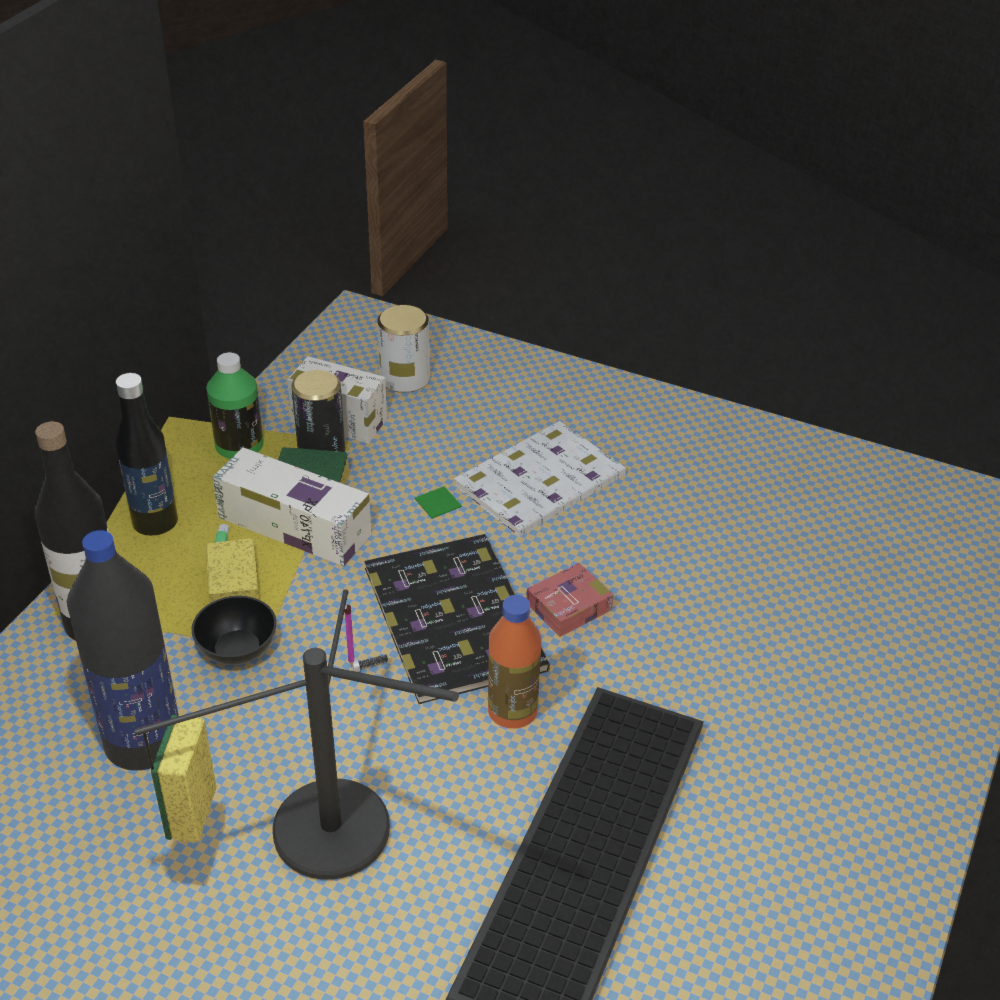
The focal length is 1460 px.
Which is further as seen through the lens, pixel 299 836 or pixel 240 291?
pixel 240 291

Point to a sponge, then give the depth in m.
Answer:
(184, 780), 1.394 m

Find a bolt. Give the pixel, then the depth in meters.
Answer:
(369, 662), 1.746 meters

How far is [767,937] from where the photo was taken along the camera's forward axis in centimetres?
149.0

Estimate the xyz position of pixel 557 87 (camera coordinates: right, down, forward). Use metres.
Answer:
(0.178, -1.275, 4.525)

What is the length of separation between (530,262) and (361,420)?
1.828 meters

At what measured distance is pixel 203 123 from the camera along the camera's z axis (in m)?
4.311

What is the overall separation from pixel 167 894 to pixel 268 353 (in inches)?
82.65

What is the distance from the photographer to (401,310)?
2122 mm

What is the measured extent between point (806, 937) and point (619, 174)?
2969mm

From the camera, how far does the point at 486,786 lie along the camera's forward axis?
162.5 cm

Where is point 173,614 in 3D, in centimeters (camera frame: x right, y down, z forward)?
(-40.4, 14.2, 181.1)

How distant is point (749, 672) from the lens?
5.767 ft

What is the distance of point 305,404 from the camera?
1.954 m

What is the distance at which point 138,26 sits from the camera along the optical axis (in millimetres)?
2158

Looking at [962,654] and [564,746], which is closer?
[564,746]

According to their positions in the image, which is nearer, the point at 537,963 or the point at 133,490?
the point at 537,963

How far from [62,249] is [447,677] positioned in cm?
92.3

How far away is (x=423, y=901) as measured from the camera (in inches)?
59.62
